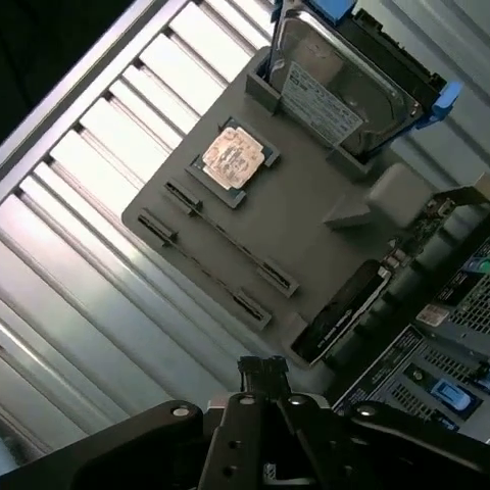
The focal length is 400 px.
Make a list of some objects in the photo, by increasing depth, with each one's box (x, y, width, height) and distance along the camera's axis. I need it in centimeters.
computer processor: [266, 1, 181, 160]; 24.0 cm
computer processor: [188, 117, 91, 91]; 34.7 cm
gray plastic tray: [122, 51, 268, 290]; 36.1 cm

